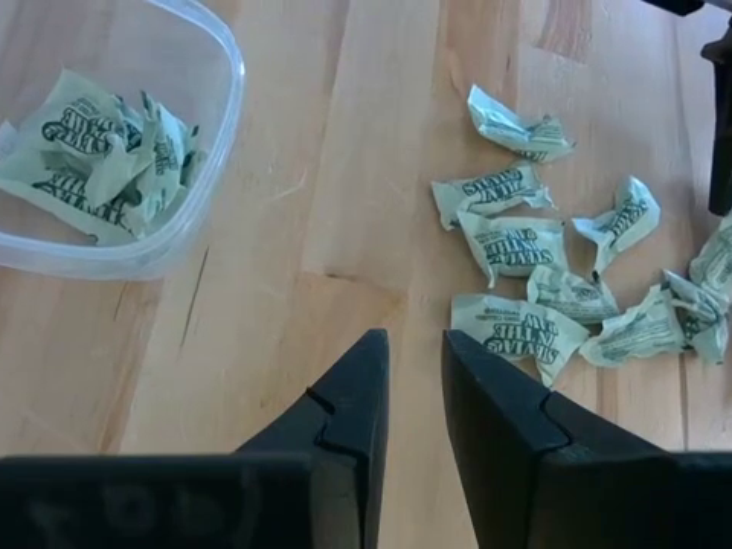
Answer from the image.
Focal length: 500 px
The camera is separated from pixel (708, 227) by 24.6 centimetres.
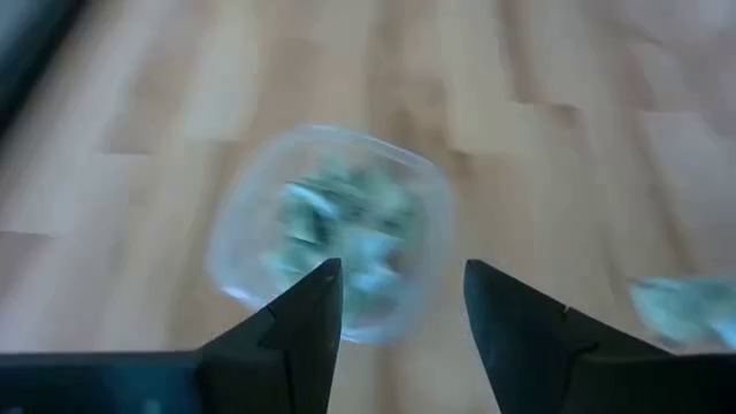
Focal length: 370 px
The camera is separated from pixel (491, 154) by 23.3 centimetres.
